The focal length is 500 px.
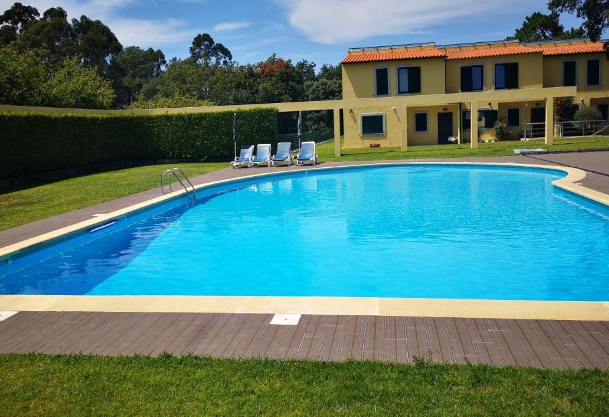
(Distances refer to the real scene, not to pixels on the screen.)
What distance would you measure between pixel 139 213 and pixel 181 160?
13.7m

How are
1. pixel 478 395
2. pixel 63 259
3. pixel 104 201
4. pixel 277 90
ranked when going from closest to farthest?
pixel 478 395, pixel 63 259, pixel 104 201, pixel 277 90

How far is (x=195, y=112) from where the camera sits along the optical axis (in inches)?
952

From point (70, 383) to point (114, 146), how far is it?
20877mm

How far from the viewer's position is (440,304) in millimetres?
4728

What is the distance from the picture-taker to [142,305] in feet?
16.3

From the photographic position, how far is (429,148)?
25517 millimetres

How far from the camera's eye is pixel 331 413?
2993 millimetres

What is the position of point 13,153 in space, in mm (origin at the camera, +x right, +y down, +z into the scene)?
(-9506, -1797, 16244)

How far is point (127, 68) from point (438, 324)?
63904mm

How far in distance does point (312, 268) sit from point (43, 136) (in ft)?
46.5

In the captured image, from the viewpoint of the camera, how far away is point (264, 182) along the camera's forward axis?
17591 millimetres

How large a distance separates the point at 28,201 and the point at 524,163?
617 inches

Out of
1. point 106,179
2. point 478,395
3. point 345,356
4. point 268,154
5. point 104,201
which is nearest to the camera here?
point 478,395

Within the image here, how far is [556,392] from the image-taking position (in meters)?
3.10

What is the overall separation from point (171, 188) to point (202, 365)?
1170 centimetres

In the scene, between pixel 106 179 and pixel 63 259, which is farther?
pixel 106 179

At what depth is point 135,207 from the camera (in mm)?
11169

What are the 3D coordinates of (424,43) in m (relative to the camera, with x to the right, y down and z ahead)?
(7.40, -10.19, 31.06)

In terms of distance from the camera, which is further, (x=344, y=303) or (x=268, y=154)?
(x=268, y=154)

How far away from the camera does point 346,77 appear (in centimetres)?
2974

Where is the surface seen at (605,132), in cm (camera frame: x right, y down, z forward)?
(1772, -451, 2991)

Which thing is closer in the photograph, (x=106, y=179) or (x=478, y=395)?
(x=478, y=395)
